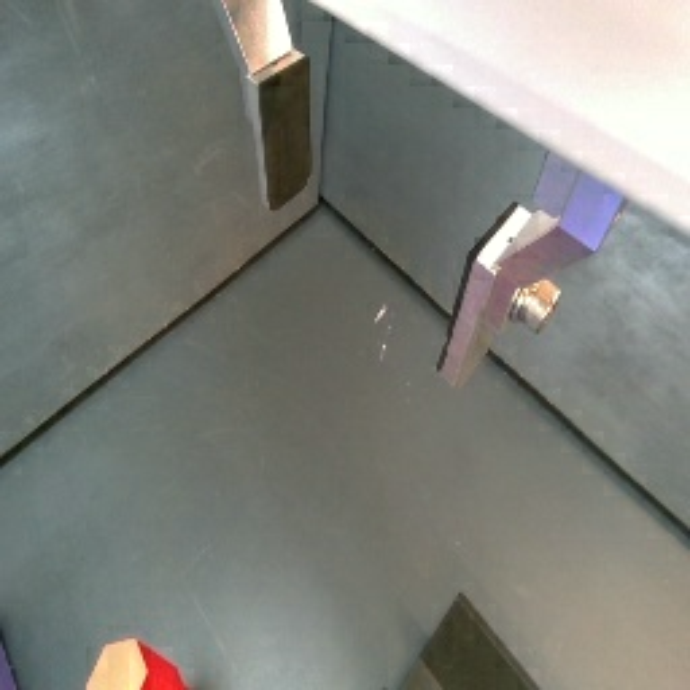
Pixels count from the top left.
<question>Give me the depth of the spot at pixel (526, 513). [millimetres] Roughly is fine. Just the number.</question>
<answer>293</answer>
<question>From where this photo was taken, how far away is the spot at pixel (262, 295), in millimetres? Roughly is fine. Just the number.</question>
<answer>385</answer>
<question>Let me know the depth of the spot at pixel (195, 446). [millimetres] Roughly is fine. Just the number.</question>
<answer>315</answer>
<question>What's the camera's distance to the spot at pixel (389, 580), in millimetres? Roughly is fine. Just the number.</question>
<answer>272</answer>
<question>is the camera less than 820 millimetres away from the spot at pixel (208, 33)</question>
<answer>Yes.</answer>
